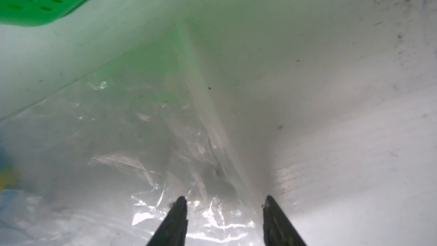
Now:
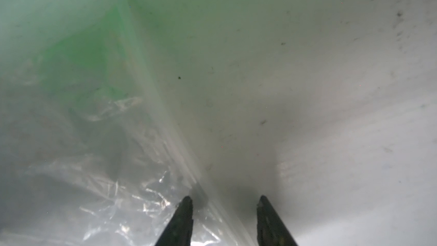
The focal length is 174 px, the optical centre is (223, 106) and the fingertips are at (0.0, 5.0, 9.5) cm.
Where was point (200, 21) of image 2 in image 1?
[231, 42]
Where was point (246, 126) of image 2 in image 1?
[268, 130]
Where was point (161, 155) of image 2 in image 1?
[204, 153]
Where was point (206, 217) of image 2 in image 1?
[236, 210]
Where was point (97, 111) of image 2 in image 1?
[152, 112]
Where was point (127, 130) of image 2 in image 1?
[176, 129]
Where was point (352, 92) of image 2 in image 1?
[358, 102]
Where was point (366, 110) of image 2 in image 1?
[371, 118]
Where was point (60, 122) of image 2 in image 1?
[121, 120]
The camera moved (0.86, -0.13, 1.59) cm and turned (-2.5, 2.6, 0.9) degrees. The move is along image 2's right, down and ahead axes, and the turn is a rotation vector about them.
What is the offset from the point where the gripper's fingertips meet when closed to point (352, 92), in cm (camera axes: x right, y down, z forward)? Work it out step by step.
In image 1: (358, 102)
Lens distortion: small
Without the rotation = (358, 102) rotated by (2.5, -2.6, -0.9) degrees = (346, 93)
Disparity in x = 346 - 352 = -6 px, too small to triangulate
Estimated depth: about 8.7 cm
Right of the camera = (x - centre x) * depth / focal length = (352 - 223) * 8.7 / 174 = 6.5 cm
Down from the camera = (y - centre y) * depth / focal length = (92 - 106) * 8.7 / 174 = -0.7 cm
From the fingertips = (right, down, depth) - fingertips = (6.5, -0.7, 8.7) - (0.0, 5.0, 9.5) = (6.5, -5.7, -0.8) cm
If I closed now, would that point be between the fingertips? no
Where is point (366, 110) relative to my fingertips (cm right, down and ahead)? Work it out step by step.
In image 1: (371, 118)
Lens distortion: small
Without the rotation = (371, 118) rotated by (2.5, -2.6, -0.9) degrees = (358, 108)
Disparity in x = 358 - 366 = -8 px, too small to triangulate
Estimated depth: about 8.8 cm
Right of the camera = (x - centre x) * depth / focal length = (366 - 223) * 8.8 / 174 = 7.2 cm
Down from the camera = (y - centre y) * depth / focal length = (110 - 106) * 8.8 / 174 = 0.2 cm
From the fingertips = (right, down, depth) - fingertips = (7.2, 0.2, 8.8) - (0.0, 5.0, 9.5) = (7.2, -4.8, -0.7) cm
If I closed now, would that point be between the fingertips? no
